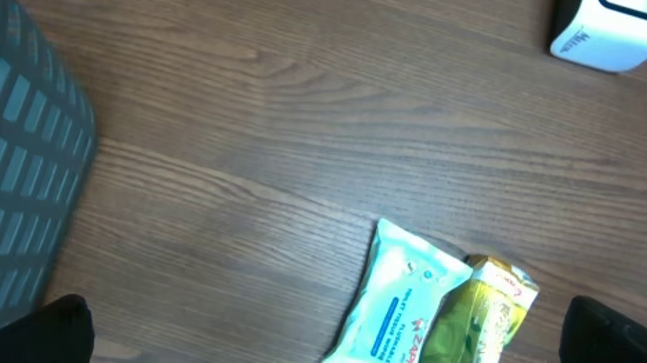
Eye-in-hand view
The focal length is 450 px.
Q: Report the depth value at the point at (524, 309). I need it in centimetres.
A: approximately 37 cm
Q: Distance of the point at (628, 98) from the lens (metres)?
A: approximately 0.46 m
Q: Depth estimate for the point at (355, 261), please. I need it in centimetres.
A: approximately 40 cm
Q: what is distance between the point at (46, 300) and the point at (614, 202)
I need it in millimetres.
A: approximately 521 mm
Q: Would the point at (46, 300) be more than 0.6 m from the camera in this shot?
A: no
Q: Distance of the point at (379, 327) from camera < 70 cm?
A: yes
